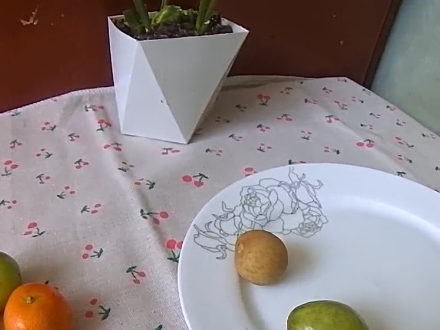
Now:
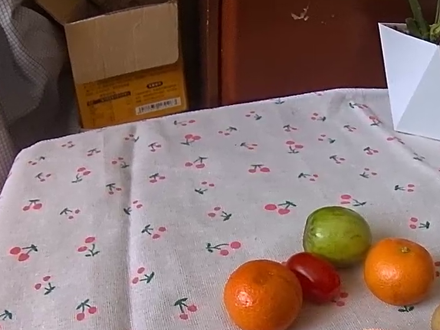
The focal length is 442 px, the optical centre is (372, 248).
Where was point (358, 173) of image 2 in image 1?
[56, 193]
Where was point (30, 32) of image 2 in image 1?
out of view
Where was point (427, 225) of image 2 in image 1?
[100, 253]
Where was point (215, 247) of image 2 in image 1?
out of view
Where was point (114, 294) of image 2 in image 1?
out of view
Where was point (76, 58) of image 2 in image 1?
out of view
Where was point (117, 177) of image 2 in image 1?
out of view
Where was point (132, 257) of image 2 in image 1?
out of view
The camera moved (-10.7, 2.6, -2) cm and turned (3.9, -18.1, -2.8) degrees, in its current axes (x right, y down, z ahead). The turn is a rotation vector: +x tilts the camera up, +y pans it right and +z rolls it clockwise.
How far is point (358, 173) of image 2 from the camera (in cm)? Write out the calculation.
Match in image 1: (56, 193)
Lens distortion: too large to triangulate
Depth by eye: about 29.4 cm
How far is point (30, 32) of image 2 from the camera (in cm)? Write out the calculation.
Match in image 1: out of view, so can't triangulate
Depth by eye: about 29.2 cm
